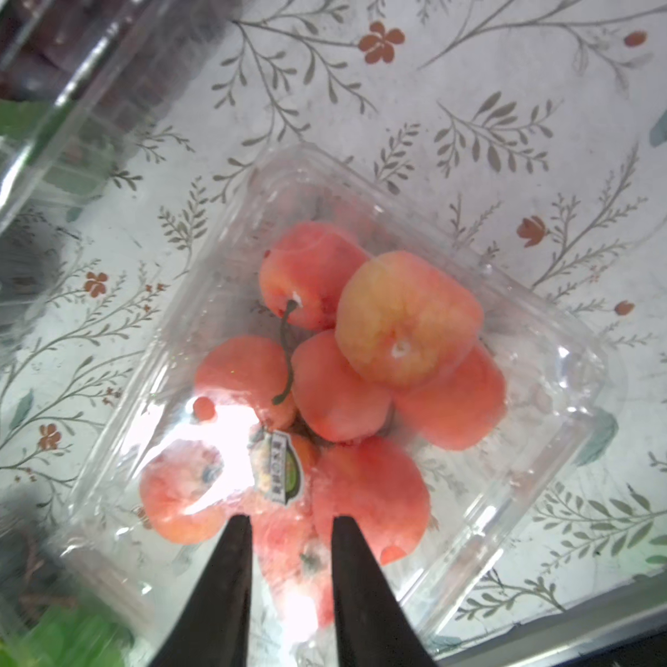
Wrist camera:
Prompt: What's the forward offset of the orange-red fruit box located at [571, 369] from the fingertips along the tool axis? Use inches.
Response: 3.2 inches

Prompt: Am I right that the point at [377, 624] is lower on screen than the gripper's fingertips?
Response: Yes

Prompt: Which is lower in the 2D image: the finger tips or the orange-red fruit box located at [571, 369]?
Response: The finger tips

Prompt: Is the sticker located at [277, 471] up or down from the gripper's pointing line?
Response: Down

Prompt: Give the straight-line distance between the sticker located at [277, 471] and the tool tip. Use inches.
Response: 1.9 inches

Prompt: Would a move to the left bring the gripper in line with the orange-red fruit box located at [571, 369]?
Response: No

